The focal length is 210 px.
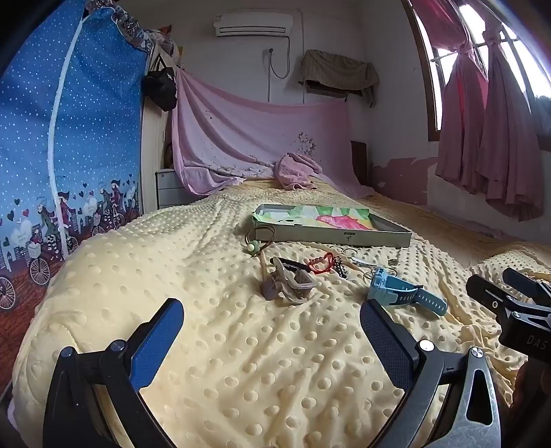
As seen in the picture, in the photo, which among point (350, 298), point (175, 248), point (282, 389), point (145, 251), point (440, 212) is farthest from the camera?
point (440, 212)

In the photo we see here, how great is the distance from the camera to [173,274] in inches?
8.00

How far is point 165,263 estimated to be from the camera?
20.1cm

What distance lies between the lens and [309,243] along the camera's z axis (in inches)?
14.94

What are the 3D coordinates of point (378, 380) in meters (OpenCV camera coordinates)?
(0.086, 0.114, 0.128)

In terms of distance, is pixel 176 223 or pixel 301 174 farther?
pixel 301 174

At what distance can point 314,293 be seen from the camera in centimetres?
25.2

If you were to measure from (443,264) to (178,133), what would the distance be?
1828mm

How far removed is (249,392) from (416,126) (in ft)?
5.839

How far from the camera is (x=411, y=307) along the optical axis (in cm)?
21.4

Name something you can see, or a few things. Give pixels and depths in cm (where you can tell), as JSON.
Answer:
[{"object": "crumpled pink cloth", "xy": [296, 171], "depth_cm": 144.7}, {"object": "pink drape", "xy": [248, 138], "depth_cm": 170.1}, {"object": "green bead", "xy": [257, 245], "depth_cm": 34.2}, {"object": "red bead bracelet", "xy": [322, 264]}, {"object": "blue fabric wardrobe", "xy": [69, 138]}, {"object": "yellow dotted blanket", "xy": [241, 345], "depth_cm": 17.5}]

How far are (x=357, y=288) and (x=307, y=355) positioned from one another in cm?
12.6

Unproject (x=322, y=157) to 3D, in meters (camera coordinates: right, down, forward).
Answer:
(0.465, -0.765, 1.834)

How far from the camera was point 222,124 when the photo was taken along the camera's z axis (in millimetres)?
1632

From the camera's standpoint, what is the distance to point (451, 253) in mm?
535

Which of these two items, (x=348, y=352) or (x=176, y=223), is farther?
(x=176, y=223)

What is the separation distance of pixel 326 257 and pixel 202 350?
0.246 metres

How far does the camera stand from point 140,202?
3.992 ft
